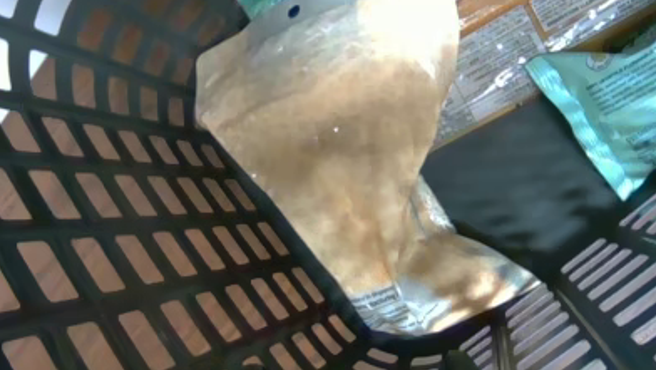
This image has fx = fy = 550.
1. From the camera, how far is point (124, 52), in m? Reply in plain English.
The camera sees point (124, 52) at a depth of 0.275 m.
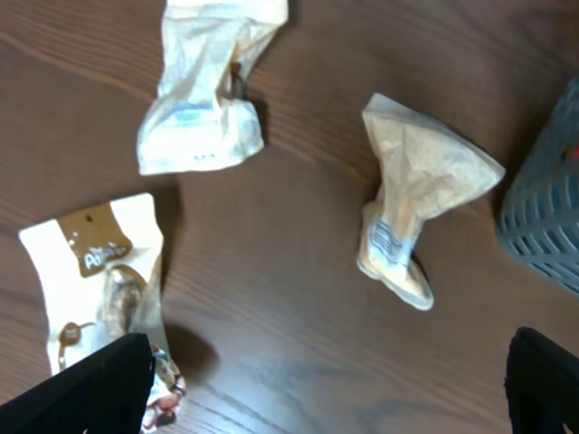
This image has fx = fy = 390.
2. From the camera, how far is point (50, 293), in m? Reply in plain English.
The camera sees point (50, 293) at a depth of 0.404 m.
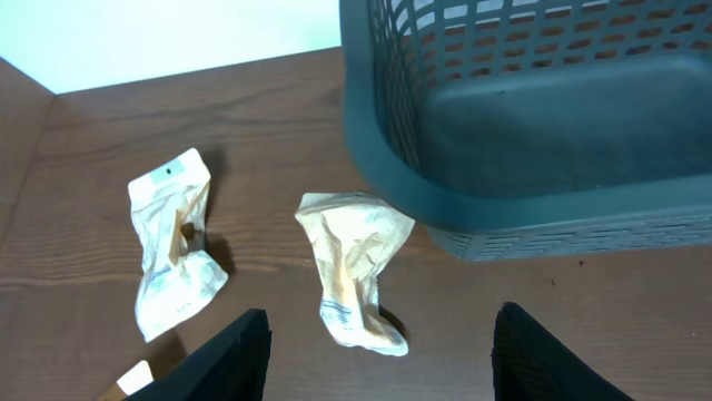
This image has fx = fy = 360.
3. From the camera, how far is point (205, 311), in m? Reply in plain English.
The camera sees point (205, 311) at a depth of 0.451 m.
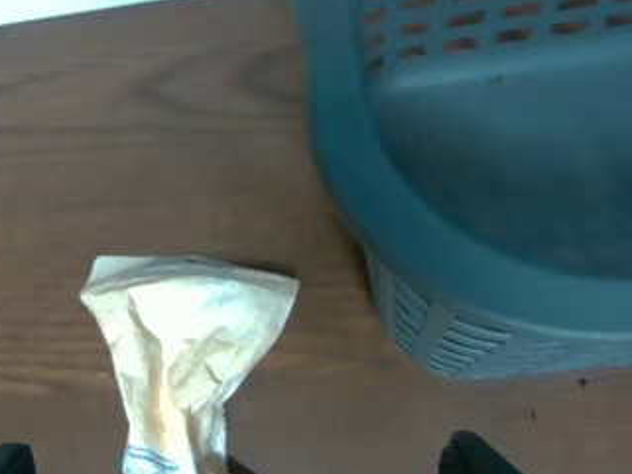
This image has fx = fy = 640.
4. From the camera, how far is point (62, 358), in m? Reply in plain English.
The camera sees point (62, 358) at a depth of 0.435 m.
